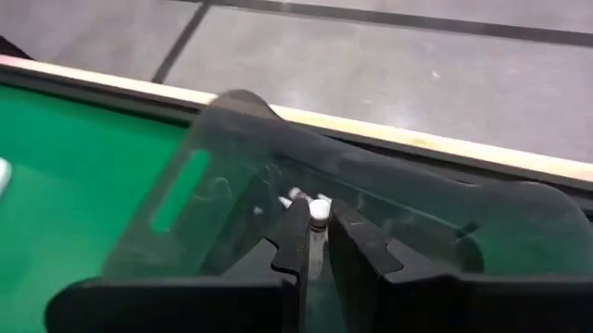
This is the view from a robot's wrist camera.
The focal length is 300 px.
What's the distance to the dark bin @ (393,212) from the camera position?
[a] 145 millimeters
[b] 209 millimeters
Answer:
[b]
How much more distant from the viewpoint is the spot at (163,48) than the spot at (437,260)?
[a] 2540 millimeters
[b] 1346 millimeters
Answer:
[b]
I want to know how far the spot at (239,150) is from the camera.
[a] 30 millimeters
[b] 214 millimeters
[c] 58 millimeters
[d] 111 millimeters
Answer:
[b]
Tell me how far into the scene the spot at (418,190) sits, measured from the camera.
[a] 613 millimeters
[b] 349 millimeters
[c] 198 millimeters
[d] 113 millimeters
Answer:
[c]
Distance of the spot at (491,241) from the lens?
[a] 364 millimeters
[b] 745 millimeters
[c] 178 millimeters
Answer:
[c]
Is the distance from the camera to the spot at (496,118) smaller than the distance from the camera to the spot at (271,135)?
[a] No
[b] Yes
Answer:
[a]
